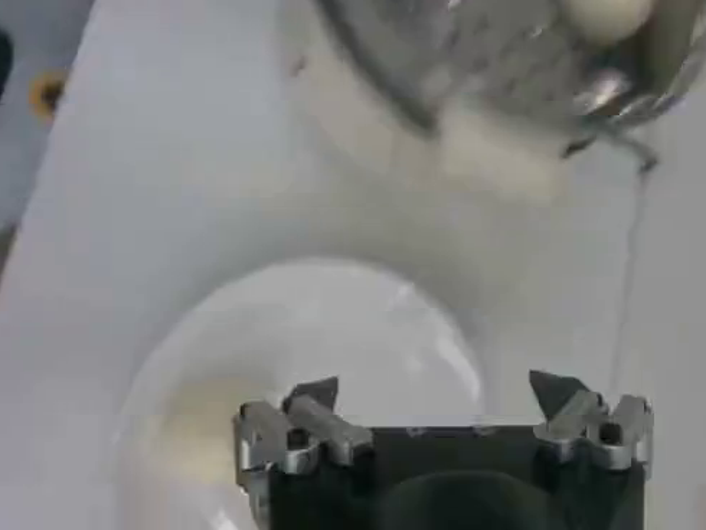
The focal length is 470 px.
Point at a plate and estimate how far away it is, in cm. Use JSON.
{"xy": [311, 346], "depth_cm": 41.4}
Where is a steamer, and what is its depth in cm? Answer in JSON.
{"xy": [529, 72], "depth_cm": 35.0}
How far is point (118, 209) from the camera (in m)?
0.367
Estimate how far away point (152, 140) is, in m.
0.379
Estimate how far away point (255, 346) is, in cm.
39.2
